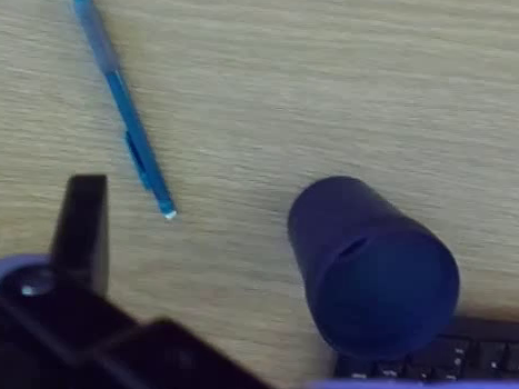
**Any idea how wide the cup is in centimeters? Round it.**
Approximately 7 centimeters.

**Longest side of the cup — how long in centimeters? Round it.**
It measures roughly 10 centimeters.

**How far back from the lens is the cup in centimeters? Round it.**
It's 39 centimeters away.

